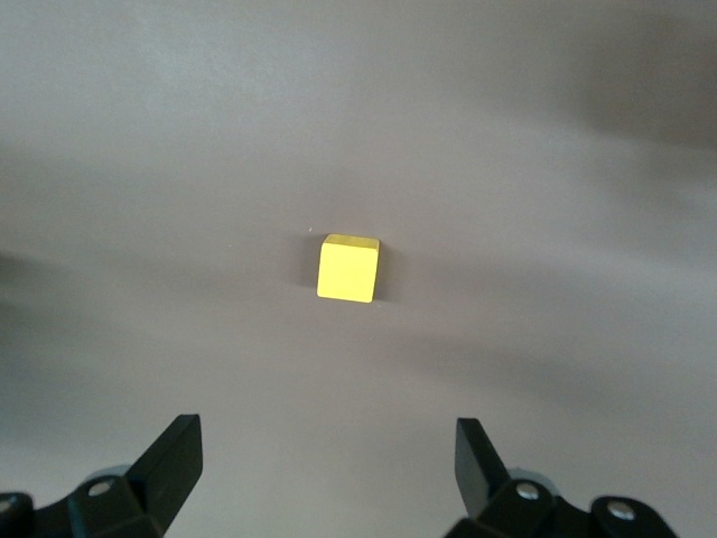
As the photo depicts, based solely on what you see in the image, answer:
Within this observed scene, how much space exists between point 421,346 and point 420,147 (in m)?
0.20

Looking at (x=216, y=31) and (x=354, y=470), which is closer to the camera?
(x=216, y=31)

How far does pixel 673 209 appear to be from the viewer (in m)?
0.40

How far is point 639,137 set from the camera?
1.256ft

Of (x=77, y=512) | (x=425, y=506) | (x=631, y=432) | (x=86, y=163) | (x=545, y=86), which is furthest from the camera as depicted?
(x=425, y=506)

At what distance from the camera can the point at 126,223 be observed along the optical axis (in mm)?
434

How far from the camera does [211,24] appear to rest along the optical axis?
38.1 centimetres

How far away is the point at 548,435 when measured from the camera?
465mm

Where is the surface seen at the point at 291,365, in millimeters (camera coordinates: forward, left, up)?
(463, 74, -102)

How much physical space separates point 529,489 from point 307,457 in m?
0.43

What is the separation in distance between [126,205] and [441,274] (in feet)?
1.05

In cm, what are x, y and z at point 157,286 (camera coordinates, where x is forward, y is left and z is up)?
(44.9, 21.2, -1.6)

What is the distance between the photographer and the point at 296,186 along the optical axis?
41.4 centimetres

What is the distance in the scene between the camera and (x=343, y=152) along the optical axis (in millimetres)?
403

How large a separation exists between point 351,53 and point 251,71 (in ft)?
0.30

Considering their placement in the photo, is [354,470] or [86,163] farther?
[354,470]

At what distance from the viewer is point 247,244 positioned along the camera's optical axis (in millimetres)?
432

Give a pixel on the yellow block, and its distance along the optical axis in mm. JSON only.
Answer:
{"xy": [347, 269], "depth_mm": 381}
